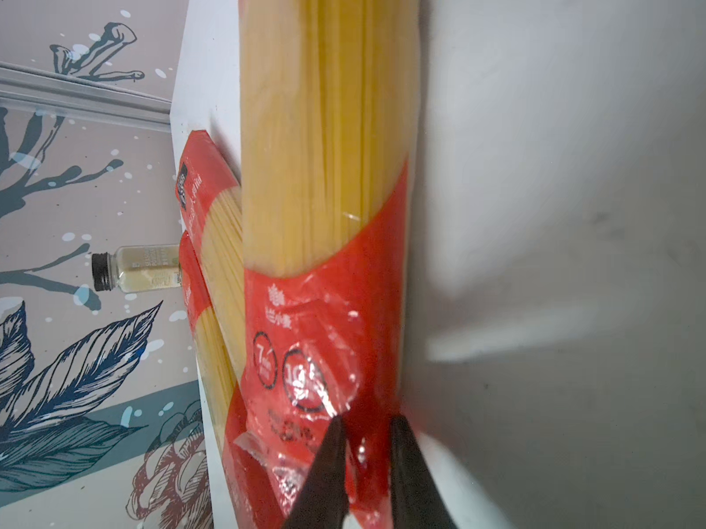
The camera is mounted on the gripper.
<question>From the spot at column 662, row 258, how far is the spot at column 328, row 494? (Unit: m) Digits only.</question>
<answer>0.078</answer>
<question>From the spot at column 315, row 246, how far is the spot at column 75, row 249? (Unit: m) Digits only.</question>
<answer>0.585</answer>
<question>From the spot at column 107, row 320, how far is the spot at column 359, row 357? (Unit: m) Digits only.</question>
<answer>0.580</answer>
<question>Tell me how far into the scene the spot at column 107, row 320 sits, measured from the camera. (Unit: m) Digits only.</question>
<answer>0.504</answer>
